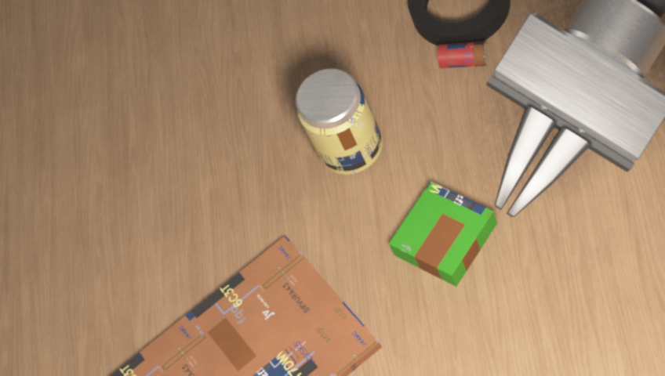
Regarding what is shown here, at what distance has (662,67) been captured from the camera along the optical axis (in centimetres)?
145.9

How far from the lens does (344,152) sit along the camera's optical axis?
144.6cm

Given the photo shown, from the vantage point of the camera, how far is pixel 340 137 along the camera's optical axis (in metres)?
1.421

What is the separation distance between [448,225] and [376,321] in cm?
11.9

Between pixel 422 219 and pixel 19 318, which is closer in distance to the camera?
pixel 422 219

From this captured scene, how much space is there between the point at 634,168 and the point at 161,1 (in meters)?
0.603

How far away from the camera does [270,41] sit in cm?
160.2

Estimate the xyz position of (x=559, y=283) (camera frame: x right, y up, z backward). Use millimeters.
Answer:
(221, -94, -1373)

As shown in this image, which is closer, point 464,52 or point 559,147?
point 559,147

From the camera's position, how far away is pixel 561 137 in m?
1.091

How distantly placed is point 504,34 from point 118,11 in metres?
0.469

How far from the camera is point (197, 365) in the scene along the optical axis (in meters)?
1.415

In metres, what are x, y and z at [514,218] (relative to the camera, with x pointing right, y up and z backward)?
(0.184, -0.031, -1.419)

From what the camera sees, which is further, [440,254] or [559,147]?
[440,254]

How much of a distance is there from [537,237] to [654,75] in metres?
0.217

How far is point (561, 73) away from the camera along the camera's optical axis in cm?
109.1

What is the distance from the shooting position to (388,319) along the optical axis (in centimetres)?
140.1
